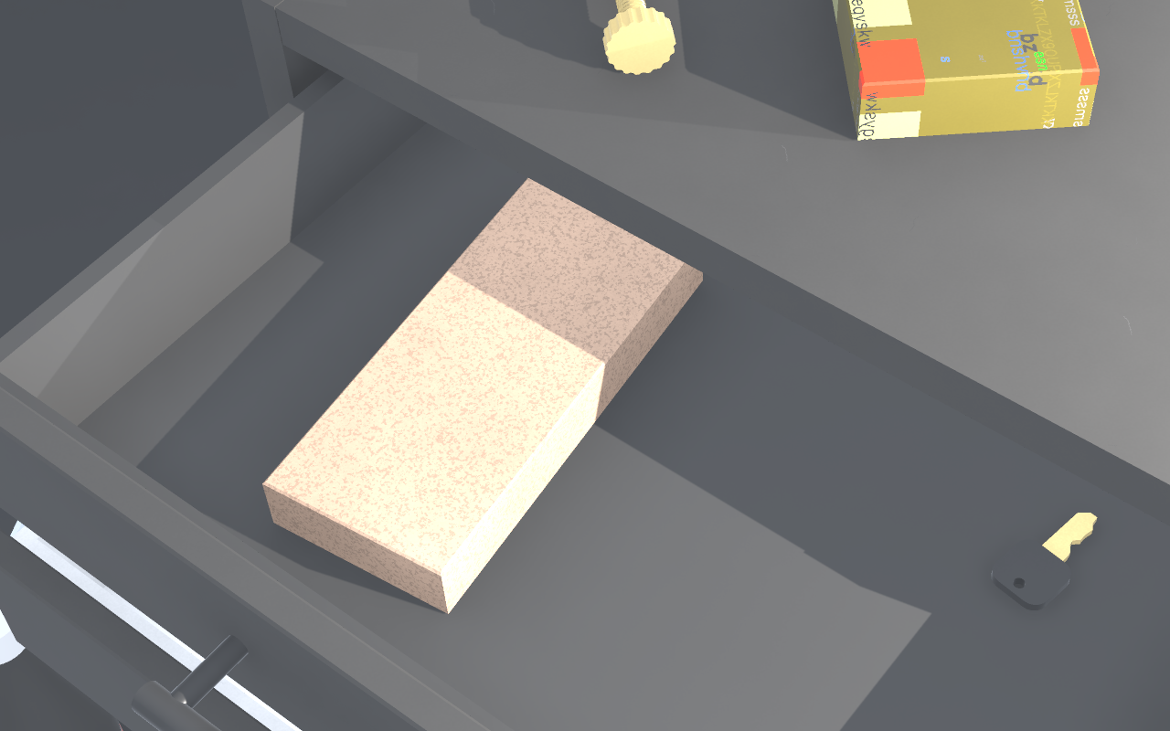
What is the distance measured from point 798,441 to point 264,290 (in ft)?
0.682

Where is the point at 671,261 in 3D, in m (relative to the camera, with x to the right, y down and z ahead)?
(0.031, -0.037, 0.708)

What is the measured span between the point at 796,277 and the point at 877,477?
9.1cm

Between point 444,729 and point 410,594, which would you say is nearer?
point 444,729

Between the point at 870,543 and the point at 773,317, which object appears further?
the point at 773,317

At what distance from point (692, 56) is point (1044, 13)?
11.9 centimetres

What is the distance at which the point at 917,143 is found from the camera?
0.656 metres

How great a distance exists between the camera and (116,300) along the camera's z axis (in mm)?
689

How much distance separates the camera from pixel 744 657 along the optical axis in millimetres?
633

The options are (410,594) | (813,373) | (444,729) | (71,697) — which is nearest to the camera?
(444,729)

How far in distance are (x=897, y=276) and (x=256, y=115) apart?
79.6cm

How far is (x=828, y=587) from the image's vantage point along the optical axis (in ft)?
2.126

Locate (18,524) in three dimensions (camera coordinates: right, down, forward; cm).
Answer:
(-30.5, 8.6, 107.4)

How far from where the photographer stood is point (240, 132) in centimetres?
132.6

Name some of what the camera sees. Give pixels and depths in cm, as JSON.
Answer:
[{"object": "box", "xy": [479, 396], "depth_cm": 67.4}]

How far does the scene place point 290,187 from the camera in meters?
0.740

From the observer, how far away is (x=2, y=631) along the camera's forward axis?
0.815 m

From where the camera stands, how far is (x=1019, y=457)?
0.677m
